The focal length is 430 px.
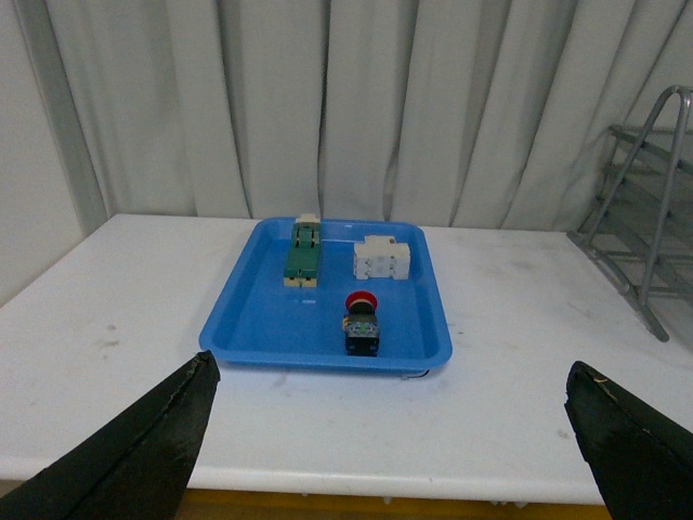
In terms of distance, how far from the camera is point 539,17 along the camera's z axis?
57.0 centimetres

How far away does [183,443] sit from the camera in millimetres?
84

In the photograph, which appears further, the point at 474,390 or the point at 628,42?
the point at 628,42

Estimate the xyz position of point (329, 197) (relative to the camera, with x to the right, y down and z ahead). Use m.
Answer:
(-0.027, -0.114, 0.717)

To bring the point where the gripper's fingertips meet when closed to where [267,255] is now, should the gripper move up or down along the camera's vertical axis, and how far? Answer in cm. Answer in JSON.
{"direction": "up", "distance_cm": 3.8}

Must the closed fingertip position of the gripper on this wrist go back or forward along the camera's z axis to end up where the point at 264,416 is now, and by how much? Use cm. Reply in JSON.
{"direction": "forward", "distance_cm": 30.2}

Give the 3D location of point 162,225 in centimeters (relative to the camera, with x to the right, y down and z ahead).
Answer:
(-31.1, -6.9, 73.2)

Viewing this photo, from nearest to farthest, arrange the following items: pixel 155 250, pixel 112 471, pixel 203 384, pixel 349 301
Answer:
1. pixel 112 471
2. pixel 203 384
3. pixel 349 301
4. pixel 155 250

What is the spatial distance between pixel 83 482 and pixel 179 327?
0.477m

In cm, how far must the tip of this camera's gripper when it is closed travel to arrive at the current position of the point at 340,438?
31.4

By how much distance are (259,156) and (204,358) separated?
2.063 feet

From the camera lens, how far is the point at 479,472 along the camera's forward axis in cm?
35.9

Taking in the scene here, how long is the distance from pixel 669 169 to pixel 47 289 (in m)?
0.790

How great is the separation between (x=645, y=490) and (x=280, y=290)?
0.516 metres

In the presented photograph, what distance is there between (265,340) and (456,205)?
1.349 feet

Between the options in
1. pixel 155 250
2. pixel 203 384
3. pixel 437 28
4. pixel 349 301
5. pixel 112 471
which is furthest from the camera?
pixel 155 250

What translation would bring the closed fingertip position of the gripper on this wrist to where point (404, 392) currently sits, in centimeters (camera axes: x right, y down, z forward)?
(5.0, 10.5, 33.2)

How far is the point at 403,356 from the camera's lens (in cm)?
47.7

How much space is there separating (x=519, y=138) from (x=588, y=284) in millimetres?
240

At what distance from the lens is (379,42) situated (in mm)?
585

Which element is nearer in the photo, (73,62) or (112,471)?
(112,471)

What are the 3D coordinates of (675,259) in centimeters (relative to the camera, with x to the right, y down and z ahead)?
(41.2, -0.9, 53.5)

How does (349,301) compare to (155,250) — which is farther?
(155,250)

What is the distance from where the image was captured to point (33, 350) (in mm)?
470

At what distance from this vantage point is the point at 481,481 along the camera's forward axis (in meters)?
0.353

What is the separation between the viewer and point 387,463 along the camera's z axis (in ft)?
1.197

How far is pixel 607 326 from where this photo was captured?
1.740 ft
